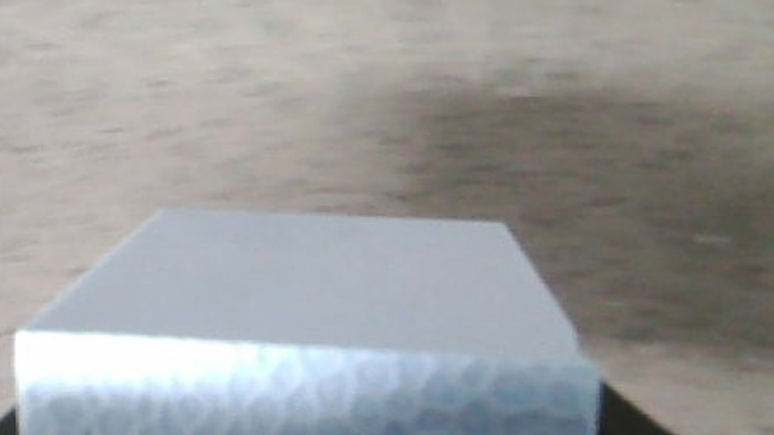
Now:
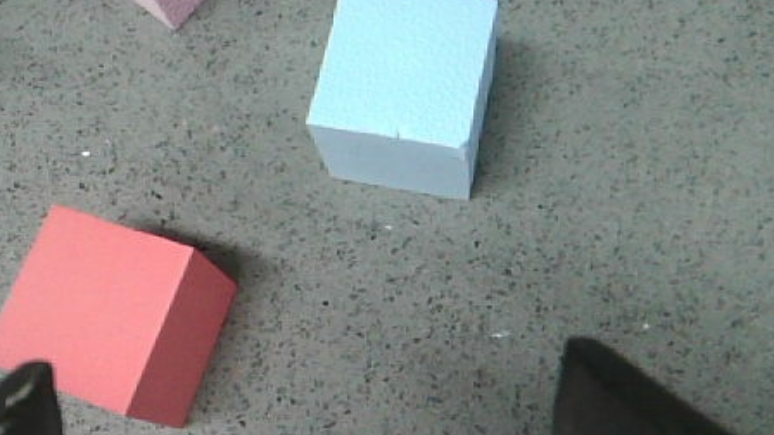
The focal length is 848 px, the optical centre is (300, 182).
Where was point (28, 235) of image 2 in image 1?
out of view
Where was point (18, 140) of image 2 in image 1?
out of view
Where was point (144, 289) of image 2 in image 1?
out of view
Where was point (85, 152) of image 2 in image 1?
out of view
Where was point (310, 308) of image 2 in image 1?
out of view
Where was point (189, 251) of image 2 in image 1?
out of view
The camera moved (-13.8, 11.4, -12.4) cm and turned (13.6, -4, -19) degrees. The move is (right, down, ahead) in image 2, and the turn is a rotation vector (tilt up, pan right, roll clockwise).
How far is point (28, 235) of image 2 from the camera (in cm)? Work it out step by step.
Match in image 1: out of view, so can't triangulate
Depth by eye ~ 38.4 cm
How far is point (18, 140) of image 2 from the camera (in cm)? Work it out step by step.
Match in image 1: out of view, so can't triangulate
Depth by eye ~ 40.3 cm
